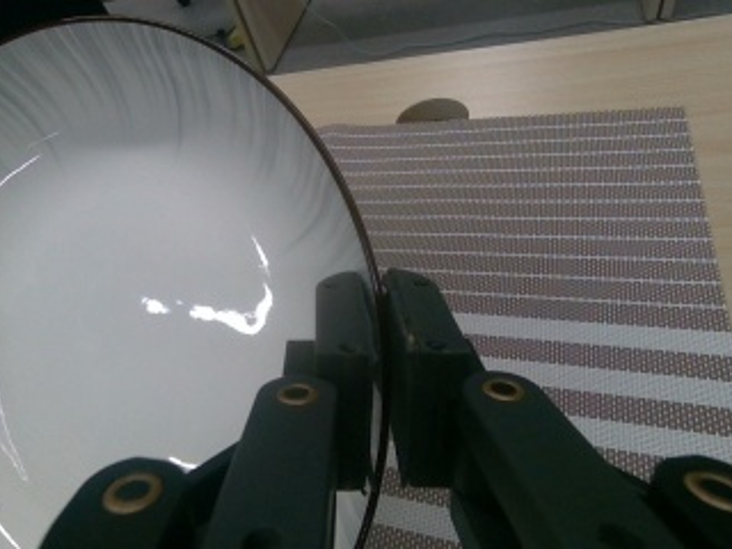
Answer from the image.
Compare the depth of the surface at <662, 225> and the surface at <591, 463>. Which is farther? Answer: Of the surface at <662, 225> and the surface at <591, 463>, the more remote from the camera is the surface at <662, 225>.
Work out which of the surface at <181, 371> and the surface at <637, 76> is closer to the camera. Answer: The nearer to the camera, of the surface at <181, 371> and the surface at <637, 76>, is the surface at <181, 371>.
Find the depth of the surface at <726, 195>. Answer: The camera depth at the surface at <726, 195> is 10.3 inches.
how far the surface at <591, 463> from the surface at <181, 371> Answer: The distance separating the surface at <591, 463> and the surface at <181, 371> is roughly 5.2 inches.
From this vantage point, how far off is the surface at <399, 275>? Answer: From where the picture was taken, the surface at <399, 275> is about 4.2 inches away.
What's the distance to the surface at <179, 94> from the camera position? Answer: Relative to the camera, the surface at <179, 94> sits at a depth of 5.4 inches.
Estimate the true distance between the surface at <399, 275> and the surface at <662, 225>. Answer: The actual distance between the surface at <399, 275> and the surface at <662, 225> is close to 8.2 inches.
